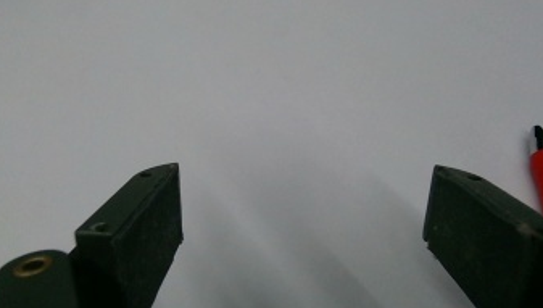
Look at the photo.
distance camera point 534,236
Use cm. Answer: Roughly 6.5 cm
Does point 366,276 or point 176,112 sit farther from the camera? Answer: Point 176,112
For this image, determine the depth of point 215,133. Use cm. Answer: Roughly 16.8 cm
